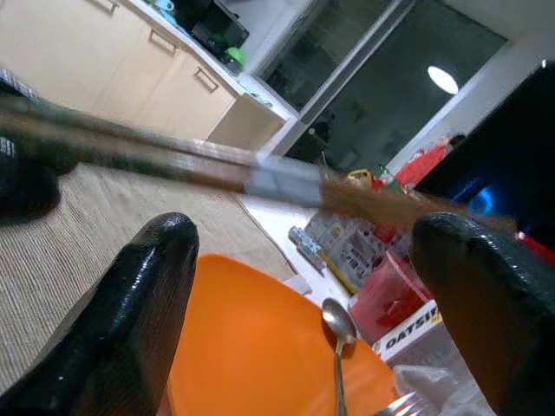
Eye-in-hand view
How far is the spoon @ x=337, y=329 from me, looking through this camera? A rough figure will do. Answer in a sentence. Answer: The z-distance from the camera to the spoon @ x=337, y=329 is 0.32 m.
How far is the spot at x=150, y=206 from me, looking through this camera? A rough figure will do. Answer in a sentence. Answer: The z-distance from the camera to the spot at x=150, y=206 is 0.29 m.
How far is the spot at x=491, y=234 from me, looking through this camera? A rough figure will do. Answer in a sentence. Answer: The z-distance from the camera to the spot at x=491, y=234 is 0.08 m.
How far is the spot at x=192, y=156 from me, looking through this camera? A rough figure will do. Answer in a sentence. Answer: The z-distance from the camera to the spot at x=192, y=156 is 0.09 m.
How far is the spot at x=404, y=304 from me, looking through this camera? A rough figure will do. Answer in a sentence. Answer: The z-distance from the camera to the spot at x=404, y=304 is 0.37 m.
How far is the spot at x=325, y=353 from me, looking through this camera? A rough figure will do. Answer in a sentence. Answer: The z-distance from the camera to the spot at x=325, y=353 is 0.29 m.
